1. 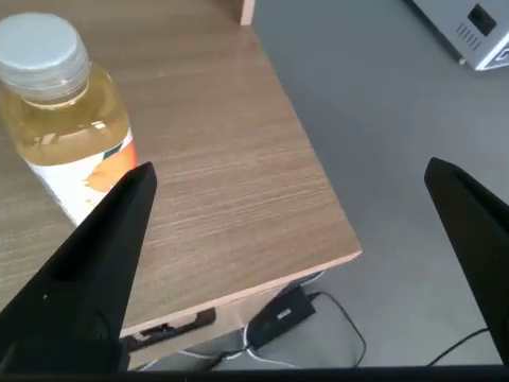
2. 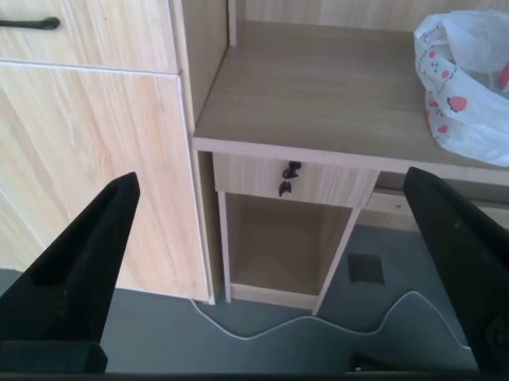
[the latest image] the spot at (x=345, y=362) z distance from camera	1.006 m
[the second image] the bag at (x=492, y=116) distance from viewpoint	0.527 m
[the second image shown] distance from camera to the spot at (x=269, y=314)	1.083 m
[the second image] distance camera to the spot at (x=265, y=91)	0.675 m
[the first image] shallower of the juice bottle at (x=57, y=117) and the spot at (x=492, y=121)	The juice bottle at (x=57, y=117)
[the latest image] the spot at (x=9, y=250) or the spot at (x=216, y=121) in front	The spot at (x=216, y=121)
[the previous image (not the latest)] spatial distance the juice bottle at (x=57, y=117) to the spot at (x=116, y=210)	0.112 m
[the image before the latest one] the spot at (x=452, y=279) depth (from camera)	1.210 m
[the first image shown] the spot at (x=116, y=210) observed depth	0.092 m
